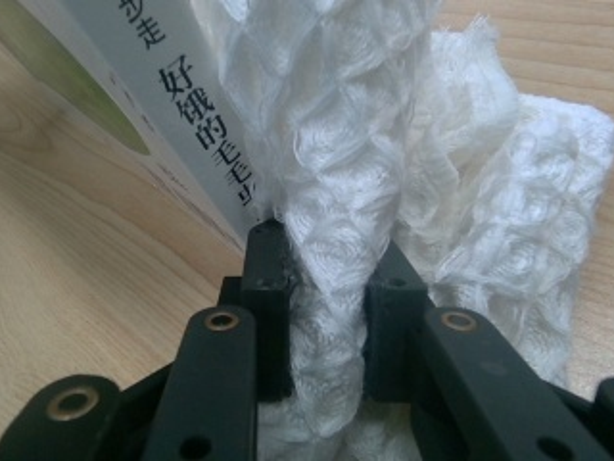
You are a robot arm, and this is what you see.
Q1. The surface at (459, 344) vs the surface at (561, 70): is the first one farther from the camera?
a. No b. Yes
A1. a

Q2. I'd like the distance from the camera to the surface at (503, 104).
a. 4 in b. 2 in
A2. a

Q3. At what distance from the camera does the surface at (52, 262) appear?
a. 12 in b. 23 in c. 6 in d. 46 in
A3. c

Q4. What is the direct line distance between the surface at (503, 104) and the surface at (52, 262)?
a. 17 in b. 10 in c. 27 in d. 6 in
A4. d

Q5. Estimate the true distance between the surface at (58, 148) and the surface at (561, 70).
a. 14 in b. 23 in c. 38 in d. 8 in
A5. d

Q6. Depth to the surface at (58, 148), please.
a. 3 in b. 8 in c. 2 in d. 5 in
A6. b

